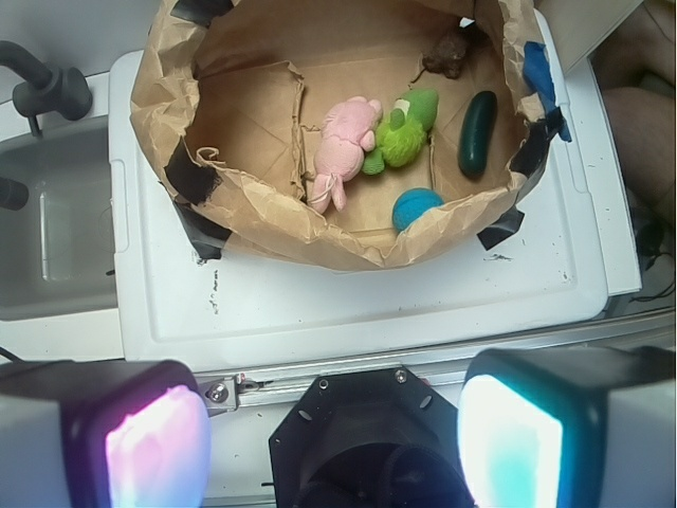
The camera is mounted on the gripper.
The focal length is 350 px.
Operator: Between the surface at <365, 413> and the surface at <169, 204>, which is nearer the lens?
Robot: the surface at <365, 413>
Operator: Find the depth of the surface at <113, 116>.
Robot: approximately 30.8cm
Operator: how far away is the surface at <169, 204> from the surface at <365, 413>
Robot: approximately 22.9cm
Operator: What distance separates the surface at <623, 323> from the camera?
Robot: approximately 27.7cm
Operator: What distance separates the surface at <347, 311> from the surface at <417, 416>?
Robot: approximately 9.3cm
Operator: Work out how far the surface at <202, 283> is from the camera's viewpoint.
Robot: approximately 28.8cm
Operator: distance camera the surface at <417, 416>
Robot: approximately 25.2cm
